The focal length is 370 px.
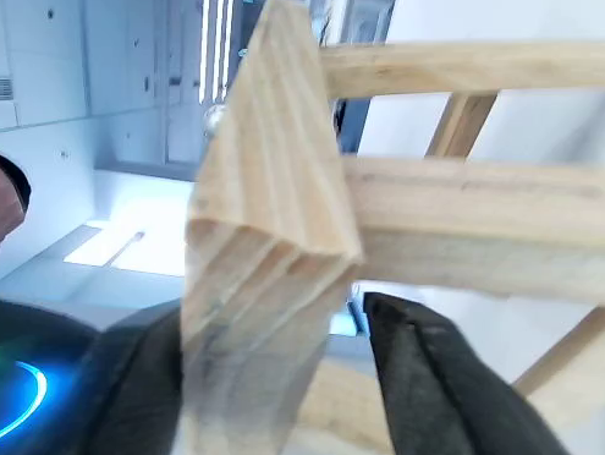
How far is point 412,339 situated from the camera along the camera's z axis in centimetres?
7.4

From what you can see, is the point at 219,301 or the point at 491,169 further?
the point at 491,169

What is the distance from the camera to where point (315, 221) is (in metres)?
0.069

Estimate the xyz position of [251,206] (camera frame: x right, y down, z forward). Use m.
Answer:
(-0.010, -0.004, 0.070)

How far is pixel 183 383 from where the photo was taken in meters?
0.078

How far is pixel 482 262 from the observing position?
0.085m

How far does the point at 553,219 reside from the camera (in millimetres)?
91

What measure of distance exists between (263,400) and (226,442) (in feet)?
0.060

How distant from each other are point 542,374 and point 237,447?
0.100 meters

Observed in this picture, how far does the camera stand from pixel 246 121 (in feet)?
0.301

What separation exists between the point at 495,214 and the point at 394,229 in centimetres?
2.4

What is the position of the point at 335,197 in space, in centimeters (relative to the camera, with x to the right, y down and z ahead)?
(0.7, -0.6, 7.5)

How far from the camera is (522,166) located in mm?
100

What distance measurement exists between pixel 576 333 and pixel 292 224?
4.01 inches

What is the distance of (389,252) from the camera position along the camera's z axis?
8.6 cm

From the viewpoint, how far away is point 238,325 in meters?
0.071

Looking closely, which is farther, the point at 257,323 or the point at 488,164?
the point at 488,164

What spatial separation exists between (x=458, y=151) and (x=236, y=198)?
0.154m

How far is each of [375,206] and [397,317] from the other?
1.04 inches

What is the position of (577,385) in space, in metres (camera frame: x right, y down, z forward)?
(0.088, 0.051, 0.117)

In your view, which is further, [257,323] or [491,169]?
[491,169]
